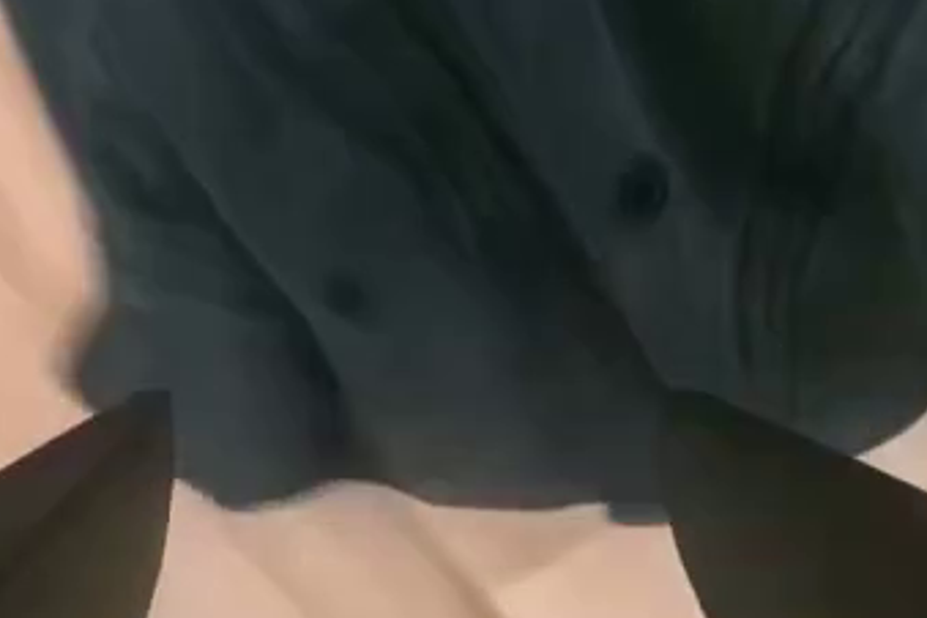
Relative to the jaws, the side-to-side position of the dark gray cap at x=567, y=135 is 32 millimeters right.
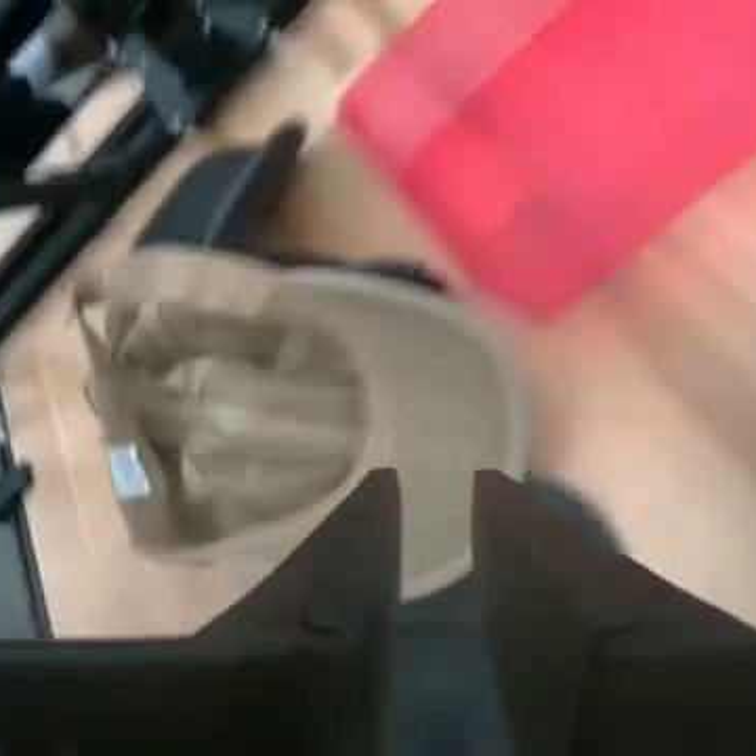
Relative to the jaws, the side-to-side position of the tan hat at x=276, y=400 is 65 millimeters left.
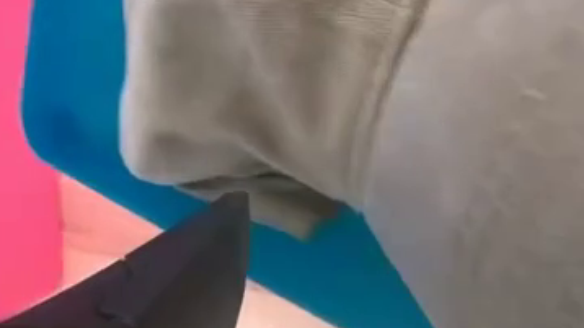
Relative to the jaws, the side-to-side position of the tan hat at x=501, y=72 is 17 millimeters right.
